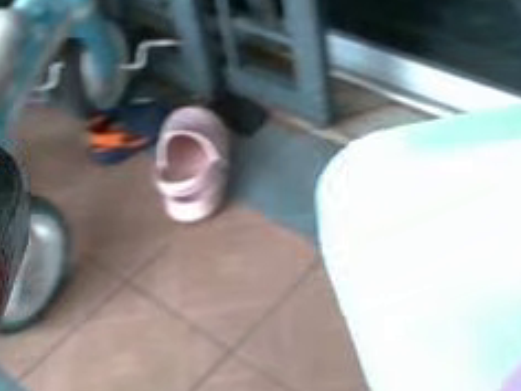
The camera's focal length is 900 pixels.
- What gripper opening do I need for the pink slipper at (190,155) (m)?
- ~0.097 m
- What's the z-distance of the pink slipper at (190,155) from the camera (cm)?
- ~123.9 cm
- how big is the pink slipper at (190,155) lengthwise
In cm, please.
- ~16.5 cm
